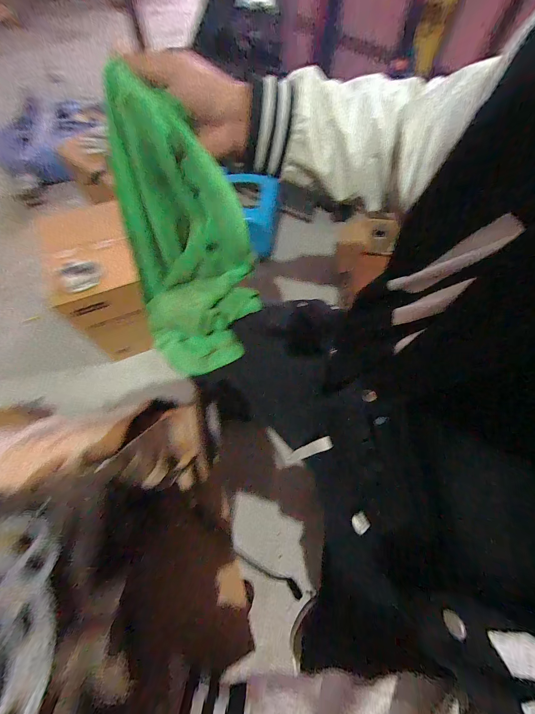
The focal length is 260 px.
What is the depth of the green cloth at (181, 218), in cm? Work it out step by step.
Edge pixels: (117, 56), (199, 376)
True span: about 43.7 cm
Span in the image = sqrt((199 - 117)^2 + (376 - 56)^2) = 330 px
Depth = focal length * true span / span in the image = 260 * 43.7 / 330 = 34.4 cm
